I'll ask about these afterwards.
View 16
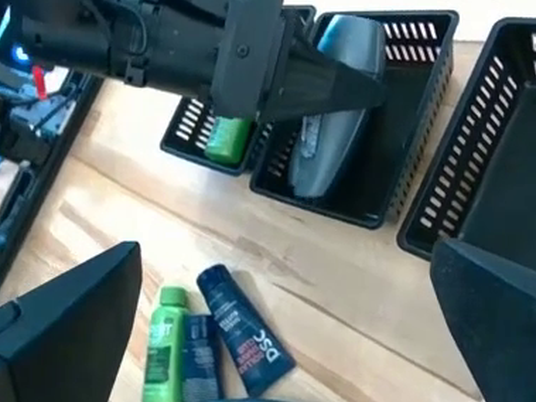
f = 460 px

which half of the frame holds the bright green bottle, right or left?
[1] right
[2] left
[2] left
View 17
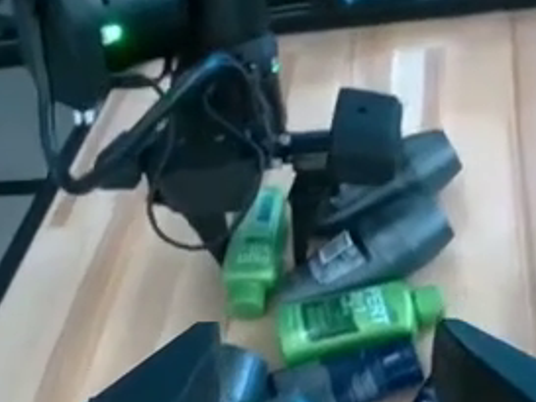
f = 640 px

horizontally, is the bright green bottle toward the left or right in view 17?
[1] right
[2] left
[1] right
